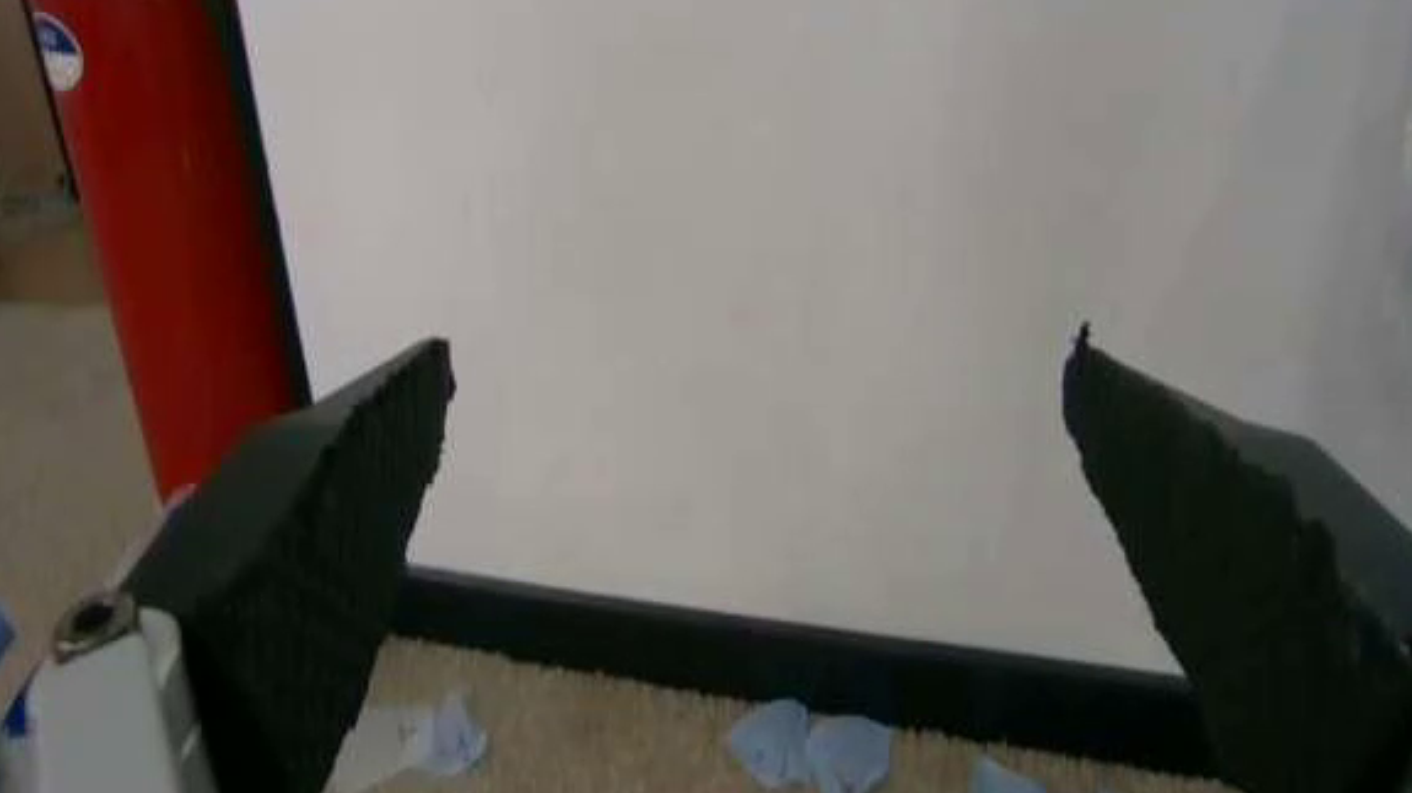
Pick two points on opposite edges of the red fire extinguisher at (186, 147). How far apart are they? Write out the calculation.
True span ≈ 12.0 cm
Edges: (76, 177), (249, 131)
Span in the image = √((249 − 76)² + (177 − 131)²) = 179 px
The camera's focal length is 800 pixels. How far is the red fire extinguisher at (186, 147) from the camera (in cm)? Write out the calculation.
Distance from the camera = focal length × true span ÷ span in the image = 800 × 12.0 ÷ 179 = 53.6 cm
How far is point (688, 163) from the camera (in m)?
0.465
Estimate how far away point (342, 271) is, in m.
0.554
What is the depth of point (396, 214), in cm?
52.9
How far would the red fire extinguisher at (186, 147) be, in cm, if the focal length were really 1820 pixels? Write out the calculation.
Distance from the camera = focal length × true span ÷ span in the image = 1820 × 12.0 ÷ 179 = 122.0 cm
